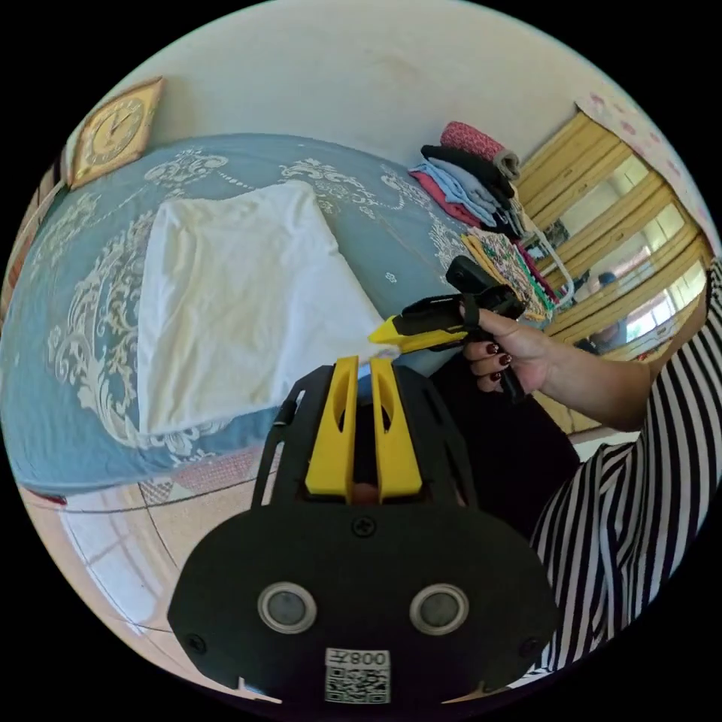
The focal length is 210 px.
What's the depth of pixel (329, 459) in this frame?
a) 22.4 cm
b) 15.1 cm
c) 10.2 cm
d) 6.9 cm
d) 6.9 cm
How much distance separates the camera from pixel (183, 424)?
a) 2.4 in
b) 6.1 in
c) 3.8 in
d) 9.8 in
b) 6.1 in
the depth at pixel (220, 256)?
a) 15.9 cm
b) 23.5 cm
b) 23.5 cm
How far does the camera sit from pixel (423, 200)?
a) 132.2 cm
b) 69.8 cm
b) 69.8 cm
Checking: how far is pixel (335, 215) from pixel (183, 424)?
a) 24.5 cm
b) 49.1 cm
b) 49.1 cm
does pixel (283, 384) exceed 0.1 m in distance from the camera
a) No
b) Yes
b) Yes
